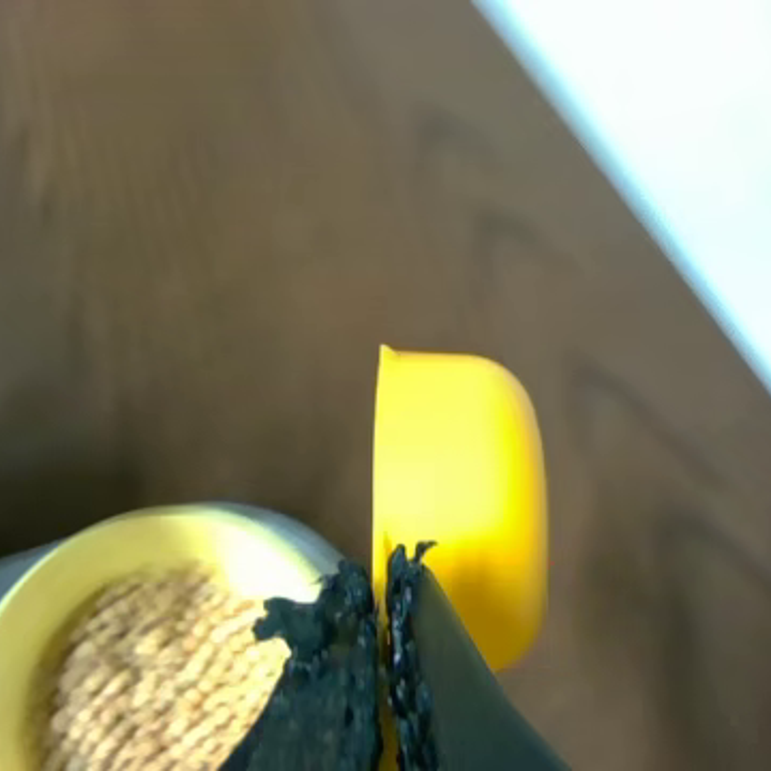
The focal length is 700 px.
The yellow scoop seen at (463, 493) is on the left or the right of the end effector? Right
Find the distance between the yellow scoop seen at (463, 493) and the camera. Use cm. 11.1 cm
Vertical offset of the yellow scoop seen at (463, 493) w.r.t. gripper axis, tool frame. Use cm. Up 0.9 cm
